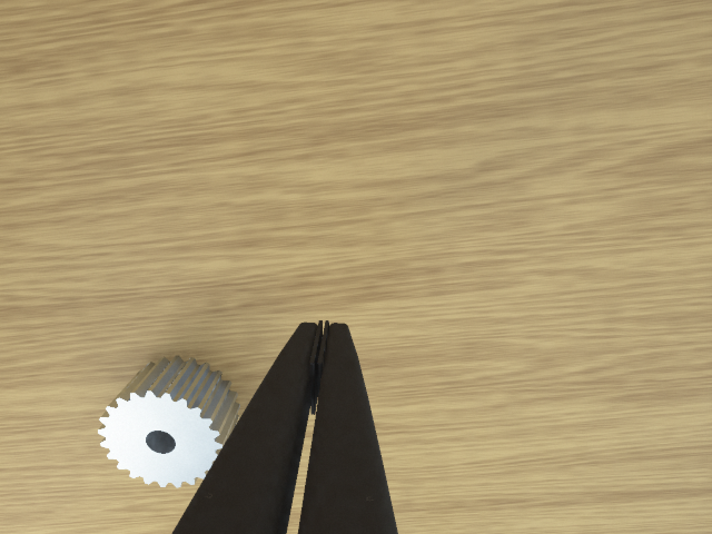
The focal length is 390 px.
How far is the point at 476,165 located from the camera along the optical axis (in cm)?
13.6

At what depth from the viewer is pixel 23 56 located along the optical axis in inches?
4.98

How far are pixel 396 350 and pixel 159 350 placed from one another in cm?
10.0

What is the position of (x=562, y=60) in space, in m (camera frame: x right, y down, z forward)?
(0.066, -0.066, 0.124)

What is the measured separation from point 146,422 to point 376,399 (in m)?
0.092

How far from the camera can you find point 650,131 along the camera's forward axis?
0.431 ft

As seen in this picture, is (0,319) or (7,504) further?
(7,504)

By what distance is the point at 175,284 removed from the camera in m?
0.154

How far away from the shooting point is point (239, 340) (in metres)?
0.163

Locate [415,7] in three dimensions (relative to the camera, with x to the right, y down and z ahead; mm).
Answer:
(18, -80, 120)

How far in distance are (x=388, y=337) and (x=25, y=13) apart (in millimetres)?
164

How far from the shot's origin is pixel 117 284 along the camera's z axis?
15.4 centimetres

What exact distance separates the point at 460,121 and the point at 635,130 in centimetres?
5.9

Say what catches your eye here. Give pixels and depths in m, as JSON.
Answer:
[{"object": "gear", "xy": [175, 411], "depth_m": 0.147}]

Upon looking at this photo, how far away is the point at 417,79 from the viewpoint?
5.00 inches

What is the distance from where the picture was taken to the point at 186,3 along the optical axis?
121mm

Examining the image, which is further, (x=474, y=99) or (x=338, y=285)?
(x=338, y=285)

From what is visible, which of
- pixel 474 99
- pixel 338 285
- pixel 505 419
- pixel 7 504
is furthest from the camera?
pixel 7 504
